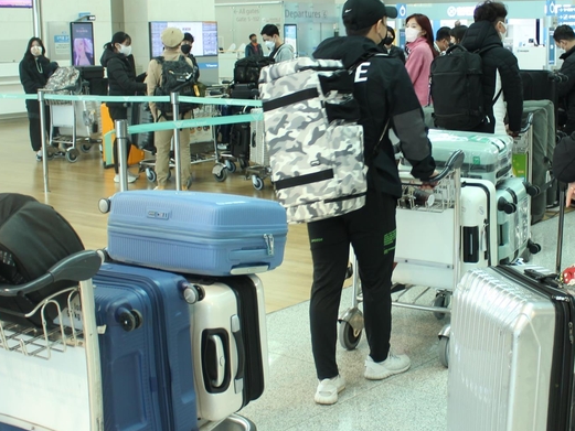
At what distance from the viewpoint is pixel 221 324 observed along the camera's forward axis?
2.60m

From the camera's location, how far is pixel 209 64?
16201mm

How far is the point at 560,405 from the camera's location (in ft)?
7.98

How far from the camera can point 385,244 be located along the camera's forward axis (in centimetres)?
350

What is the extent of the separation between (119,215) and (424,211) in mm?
1647

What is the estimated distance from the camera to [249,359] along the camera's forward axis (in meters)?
2.72

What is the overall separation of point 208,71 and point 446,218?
40.4ft

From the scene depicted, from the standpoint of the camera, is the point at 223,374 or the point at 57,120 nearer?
the point at 223,374

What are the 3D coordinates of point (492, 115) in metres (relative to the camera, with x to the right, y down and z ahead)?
(1.36, -0.66, 5.86)

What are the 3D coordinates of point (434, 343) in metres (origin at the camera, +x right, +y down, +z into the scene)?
(0.69, 0.61, 4.24)

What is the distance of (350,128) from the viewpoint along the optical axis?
3220mm

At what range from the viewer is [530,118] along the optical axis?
20.8 ft

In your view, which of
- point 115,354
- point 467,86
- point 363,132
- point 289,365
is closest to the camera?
point 115,354

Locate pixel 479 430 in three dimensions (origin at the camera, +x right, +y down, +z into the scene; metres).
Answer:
(0.55, 0.62, 2.56)

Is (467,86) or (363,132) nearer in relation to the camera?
(363,132)

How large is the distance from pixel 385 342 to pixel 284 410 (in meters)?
0.52

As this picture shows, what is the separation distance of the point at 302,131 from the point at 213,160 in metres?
7.23

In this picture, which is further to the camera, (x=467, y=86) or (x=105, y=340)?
(x=467, y=86)

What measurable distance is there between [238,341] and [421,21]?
4.84 meters

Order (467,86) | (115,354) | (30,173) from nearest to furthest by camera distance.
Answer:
(115,354) < (467,86) < (30,173)

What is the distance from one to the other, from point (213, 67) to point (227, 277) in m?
13.8

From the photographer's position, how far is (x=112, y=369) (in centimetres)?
240

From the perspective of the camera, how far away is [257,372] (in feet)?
8.99
